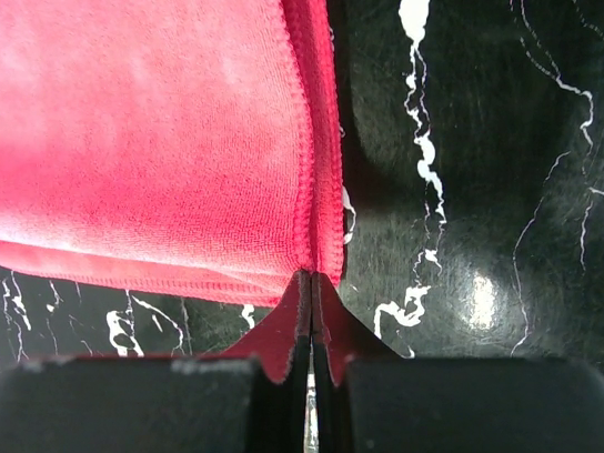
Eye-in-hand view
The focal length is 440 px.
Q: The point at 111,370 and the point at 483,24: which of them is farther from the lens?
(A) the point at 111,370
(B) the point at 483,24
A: B
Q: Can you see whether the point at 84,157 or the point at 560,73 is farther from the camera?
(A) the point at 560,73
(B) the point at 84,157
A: B
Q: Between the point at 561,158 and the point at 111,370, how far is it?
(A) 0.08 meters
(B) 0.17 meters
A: B
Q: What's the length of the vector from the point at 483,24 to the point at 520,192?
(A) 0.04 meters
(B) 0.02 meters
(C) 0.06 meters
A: C
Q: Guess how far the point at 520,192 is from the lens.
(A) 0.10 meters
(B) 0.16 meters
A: B
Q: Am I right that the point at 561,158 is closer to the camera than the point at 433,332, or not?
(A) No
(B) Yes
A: B
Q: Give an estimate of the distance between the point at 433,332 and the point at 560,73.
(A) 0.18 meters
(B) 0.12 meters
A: B
